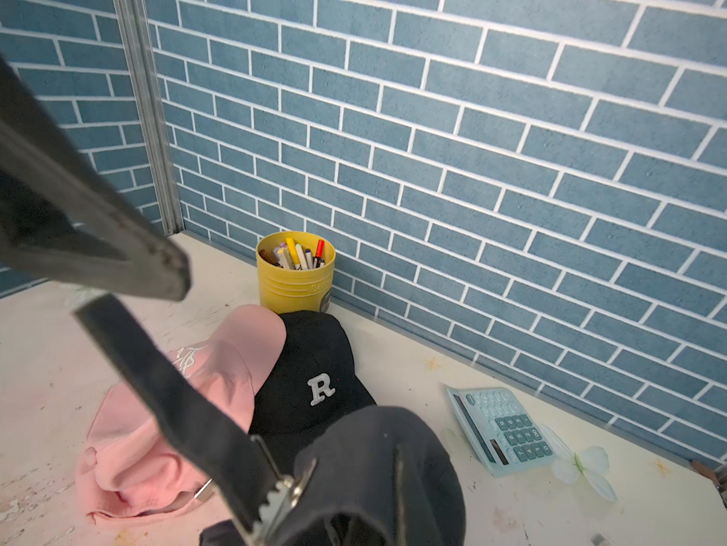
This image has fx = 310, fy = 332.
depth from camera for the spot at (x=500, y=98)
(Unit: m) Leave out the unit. 0.414
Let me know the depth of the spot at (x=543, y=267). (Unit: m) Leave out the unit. 0.470
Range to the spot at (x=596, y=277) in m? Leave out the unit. 0.438
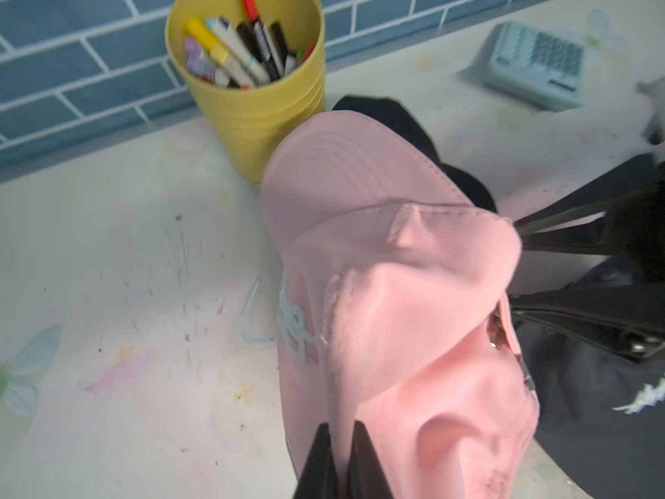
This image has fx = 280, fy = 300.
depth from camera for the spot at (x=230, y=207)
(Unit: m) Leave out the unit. 0.350
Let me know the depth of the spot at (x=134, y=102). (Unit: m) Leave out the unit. 0.392
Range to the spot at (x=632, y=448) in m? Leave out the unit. 0.258
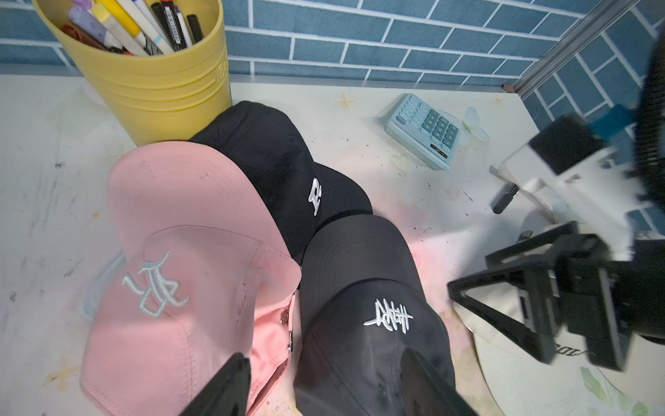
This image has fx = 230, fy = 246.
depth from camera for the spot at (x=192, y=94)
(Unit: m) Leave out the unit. 0.198
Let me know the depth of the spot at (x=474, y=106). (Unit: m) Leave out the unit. 0.500
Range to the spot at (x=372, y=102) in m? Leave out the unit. 0.417
